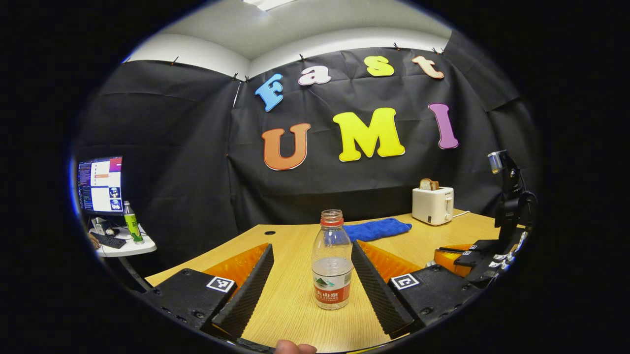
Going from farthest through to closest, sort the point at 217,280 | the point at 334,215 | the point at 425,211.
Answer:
1. the point at 425,211
2. the point at 334,215
3. the point at 217,280

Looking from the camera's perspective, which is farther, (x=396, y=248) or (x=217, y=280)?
(x=396, y=248)

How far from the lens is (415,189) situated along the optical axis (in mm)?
612

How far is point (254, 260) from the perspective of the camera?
109 millimetres

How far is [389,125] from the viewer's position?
0.700m

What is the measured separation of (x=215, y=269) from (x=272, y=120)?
964mm

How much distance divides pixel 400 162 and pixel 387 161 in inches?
2.75

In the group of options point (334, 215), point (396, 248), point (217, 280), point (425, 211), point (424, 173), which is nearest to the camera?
point (217, 280)

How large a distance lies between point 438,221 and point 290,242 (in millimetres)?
573

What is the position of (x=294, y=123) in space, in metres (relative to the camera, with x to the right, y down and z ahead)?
(-0.110, -0.382, 0.843)

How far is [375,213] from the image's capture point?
720mm

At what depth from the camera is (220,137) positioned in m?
0.838

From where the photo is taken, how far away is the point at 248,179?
865mm

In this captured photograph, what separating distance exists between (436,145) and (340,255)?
821mm

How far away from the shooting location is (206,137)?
0.746m

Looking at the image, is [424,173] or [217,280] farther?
[424,173]

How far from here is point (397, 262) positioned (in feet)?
0.301

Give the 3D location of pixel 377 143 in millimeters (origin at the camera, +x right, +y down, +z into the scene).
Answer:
(321, -218, 722)

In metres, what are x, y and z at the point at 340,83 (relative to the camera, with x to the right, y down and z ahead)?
(0.166, -0.679, 0.778)

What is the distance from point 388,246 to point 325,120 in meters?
0.734

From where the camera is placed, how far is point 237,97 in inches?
37.44

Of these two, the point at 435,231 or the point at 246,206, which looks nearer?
the point at 435,231

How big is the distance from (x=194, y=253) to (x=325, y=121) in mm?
1082
